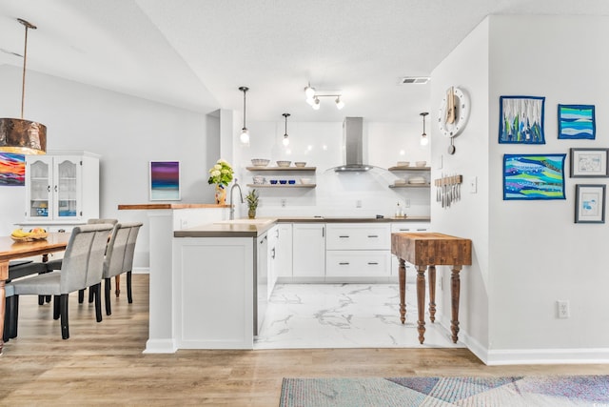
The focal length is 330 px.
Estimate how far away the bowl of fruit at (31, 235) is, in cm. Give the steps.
Edge pixels: (10, 235), (47, 233)
True size ≈ 35.2 cm
Size in the image = sqrt((47 - 10)^2 + (235 - 233)^2) = 37 px
Distance from the camera = focal length * true size / size in the image = 330 * 35.2 / 37 = 313.9 cm
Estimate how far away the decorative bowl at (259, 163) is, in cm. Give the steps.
Edge pixels: (250, 161), (270, 161)
True size ≈ 29.2 cm
Size in the image = 270 - 250 = 20 px
Distance from the camera = focal length * true size / size in the image = 330 * 29.2 / 20 = 481.8 cm
